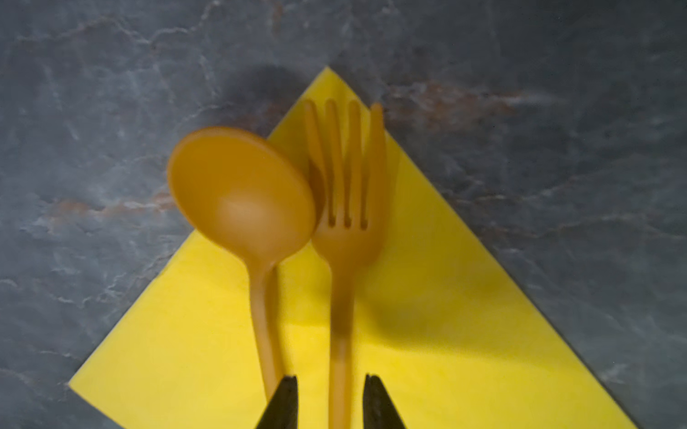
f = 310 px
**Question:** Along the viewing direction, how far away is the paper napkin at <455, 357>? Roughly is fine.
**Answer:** Roughly 105 millimetres from the viewpoint.

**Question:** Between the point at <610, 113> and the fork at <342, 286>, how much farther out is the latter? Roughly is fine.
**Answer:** Estimated 25 millimetres.

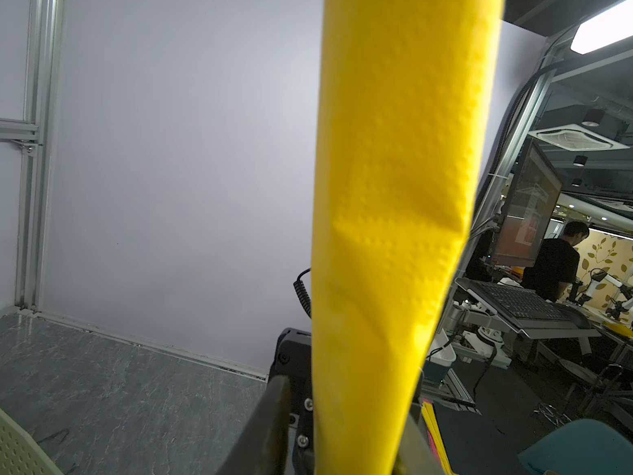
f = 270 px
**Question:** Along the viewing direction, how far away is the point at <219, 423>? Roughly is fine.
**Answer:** Roughly 574 millimetres from the viewpoint.

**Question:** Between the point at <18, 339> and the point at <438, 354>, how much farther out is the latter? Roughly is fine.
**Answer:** Estimated 312 millimetres.

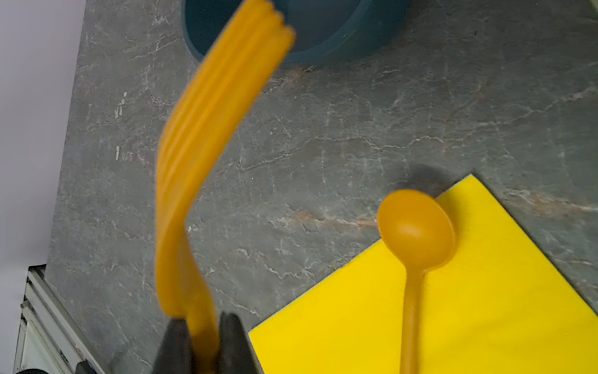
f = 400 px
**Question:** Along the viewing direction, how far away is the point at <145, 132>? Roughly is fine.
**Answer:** Roughly 433 millimetres from the viewpoint.

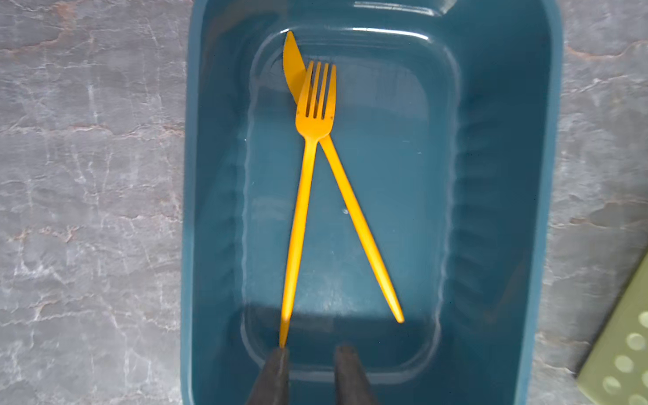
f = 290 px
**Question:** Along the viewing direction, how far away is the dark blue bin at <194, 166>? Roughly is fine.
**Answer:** Roughly 130 millimetres from the viewpoint.

